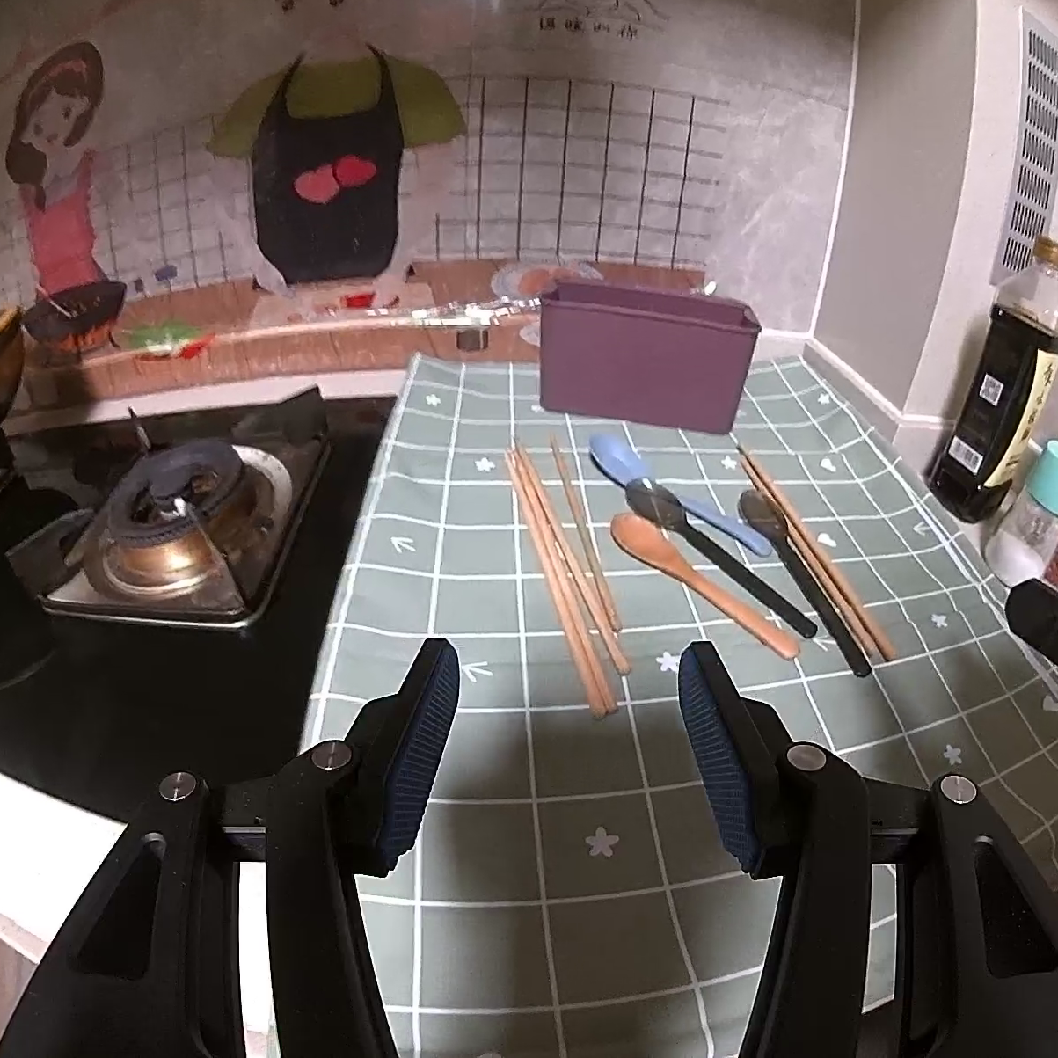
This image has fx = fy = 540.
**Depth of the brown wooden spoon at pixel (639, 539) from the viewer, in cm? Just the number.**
34.6

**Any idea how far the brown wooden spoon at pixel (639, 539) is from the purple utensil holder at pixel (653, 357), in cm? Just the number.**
17.4

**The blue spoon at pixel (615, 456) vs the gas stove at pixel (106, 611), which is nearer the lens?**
gas stove

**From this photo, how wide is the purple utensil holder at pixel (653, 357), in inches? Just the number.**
7.0

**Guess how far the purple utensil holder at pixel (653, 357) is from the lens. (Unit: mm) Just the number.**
437

